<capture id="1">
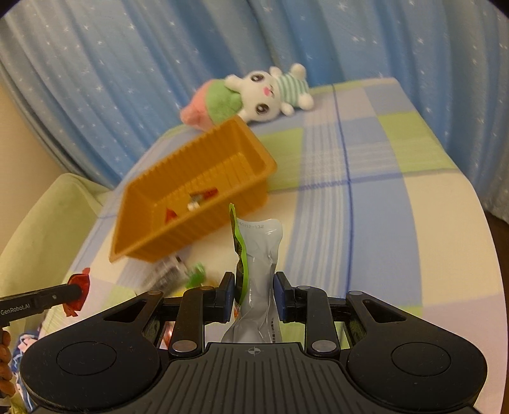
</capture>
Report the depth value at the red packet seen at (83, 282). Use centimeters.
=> 21.8
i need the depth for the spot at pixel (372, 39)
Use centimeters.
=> 43.6
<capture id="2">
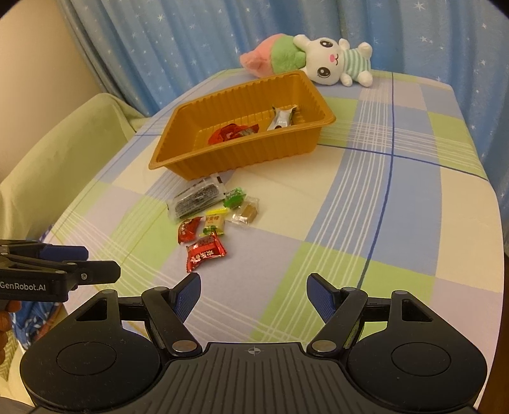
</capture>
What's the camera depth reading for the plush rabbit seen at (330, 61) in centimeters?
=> 42.5
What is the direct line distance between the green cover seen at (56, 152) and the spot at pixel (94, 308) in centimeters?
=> 140.5
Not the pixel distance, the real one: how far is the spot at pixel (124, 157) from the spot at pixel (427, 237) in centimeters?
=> 63.5
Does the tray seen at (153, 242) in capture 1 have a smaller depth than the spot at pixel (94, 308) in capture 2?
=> Nope
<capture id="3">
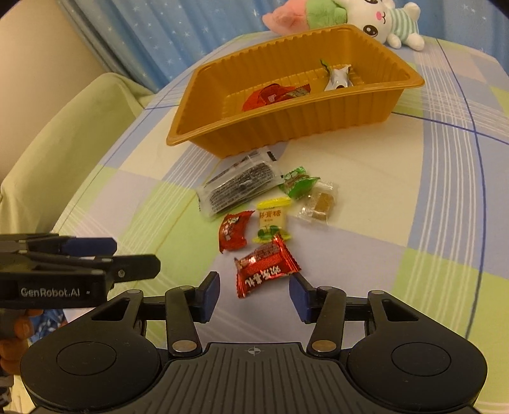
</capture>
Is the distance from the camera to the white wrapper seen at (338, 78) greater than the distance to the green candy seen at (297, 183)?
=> Yep
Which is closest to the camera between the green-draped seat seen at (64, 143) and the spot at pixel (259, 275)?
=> spot at pixel (259, 275)
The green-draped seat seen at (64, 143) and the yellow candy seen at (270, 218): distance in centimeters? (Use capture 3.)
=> 127.0
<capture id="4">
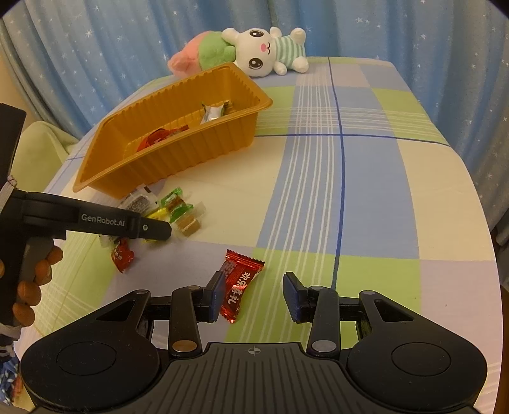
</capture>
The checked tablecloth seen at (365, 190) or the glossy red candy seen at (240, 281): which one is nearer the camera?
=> glossy red candy
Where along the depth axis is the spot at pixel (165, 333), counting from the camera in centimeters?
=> 17.8
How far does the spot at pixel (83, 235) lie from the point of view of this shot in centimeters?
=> 27.8
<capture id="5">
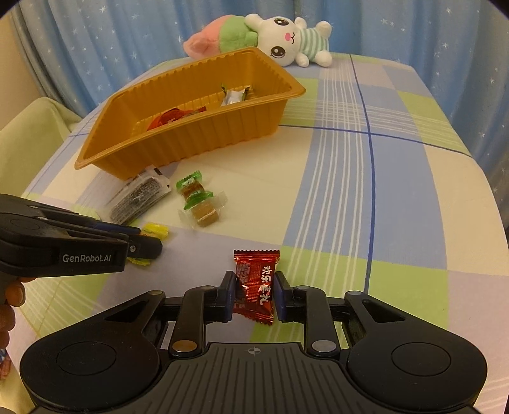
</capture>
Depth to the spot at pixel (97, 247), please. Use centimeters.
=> 10.5
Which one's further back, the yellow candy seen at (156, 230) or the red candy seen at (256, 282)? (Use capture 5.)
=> yellow candy
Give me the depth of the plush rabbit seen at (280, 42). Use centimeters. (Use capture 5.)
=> 38.0
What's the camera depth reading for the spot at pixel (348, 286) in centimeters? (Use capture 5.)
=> 16.3
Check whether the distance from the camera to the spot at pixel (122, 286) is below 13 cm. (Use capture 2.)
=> Nope
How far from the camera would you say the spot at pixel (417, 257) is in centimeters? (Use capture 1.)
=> 19.7
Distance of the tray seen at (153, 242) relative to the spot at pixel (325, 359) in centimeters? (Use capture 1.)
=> 30.4
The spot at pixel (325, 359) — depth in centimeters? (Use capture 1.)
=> 5.2
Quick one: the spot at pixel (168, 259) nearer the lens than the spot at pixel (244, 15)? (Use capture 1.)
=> Yep
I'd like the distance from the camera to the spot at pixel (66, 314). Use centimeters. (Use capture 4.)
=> 20.4
